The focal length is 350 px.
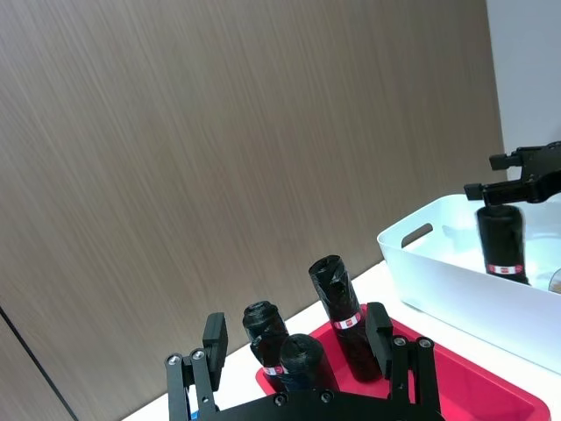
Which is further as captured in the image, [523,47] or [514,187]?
[523,47]

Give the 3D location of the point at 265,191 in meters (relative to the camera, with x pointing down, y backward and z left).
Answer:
(-0.024, -0.571, 0.028)

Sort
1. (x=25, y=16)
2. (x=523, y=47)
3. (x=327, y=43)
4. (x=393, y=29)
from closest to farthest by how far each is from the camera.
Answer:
(x=25, y=16) → (x=327, y=43) → (x=393, y=29) → (x=523, y=47)

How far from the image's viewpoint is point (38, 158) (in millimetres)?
429

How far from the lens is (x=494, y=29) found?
0.731m

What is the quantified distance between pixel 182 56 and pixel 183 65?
0.012 meters

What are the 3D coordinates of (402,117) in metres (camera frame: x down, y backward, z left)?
(-0.175, -0.678, -0.237)

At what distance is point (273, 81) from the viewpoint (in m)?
0.552

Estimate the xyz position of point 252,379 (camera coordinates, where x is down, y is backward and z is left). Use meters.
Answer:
(0.258, -0.513, 0.045)

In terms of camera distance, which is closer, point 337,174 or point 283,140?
point 283,140

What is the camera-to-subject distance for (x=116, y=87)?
45.7 centimetres

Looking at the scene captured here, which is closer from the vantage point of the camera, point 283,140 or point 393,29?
point 283,140

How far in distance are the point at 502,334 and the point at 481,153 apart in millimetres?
508

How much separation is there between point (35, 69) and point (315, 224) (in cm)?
46.1

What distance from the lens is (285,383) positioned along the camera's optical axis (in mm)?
289

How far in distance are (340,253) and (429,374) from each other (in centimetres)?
51.5

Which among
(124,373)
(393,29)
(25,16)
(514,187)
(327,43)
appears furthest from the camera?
(393,29)

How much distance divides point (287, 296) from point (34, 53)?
50.7 centimetres

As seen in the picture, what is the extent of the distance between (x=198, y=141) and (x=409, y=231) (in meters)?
0.373

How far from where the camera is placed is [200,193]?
1.720ft

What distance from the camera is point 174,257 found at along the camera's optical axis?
1.704 feet

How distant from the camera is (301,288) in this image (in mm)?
627

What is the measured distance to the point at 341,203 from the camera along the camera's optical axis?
2.106ft
